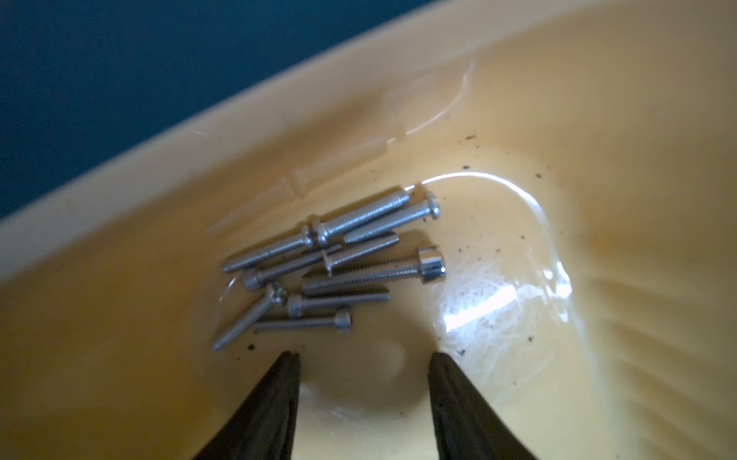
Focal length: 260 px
Q1. Determine the axial distance between the fingertips and the long screw seen at <334, 259>. (in centimetres)
A1. 1.0 centimeters from the fingertips.

Q2. How far is the short screw seen at <275, 298> from the end effector fingertips in centimetres?
A2. Estimated at 4.1 centimeters.

Q3. Should the TCP slide left or right to align with the long screw seen at <334, 259>?
A3. Left, as far as I can tell.

